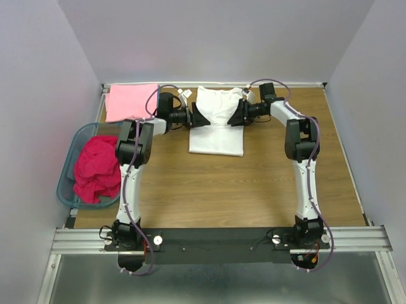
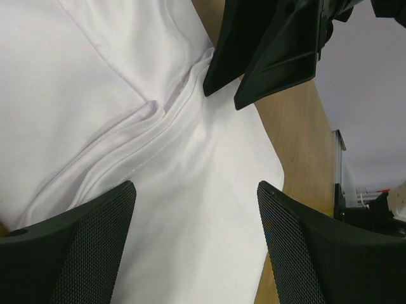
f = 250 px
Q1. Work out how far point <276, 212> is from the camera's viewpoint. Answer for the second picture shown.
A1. 10.9 cm

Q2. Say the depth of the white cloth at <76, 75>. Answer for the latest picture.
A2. 13.8 cm

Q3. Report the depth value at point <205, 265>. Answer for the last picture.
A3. 19.6 cm

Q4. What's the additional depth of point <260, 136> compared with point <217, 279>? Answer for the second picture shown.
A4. 12.1 cm

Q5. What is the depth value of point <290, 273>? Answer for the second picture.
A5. 9.1 cm

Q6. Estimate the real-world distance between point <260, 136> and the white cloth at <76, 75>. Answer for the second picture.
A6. 23.9 cm

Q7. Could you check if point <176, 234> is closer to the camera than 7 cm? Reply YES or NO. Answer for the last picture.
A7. NO

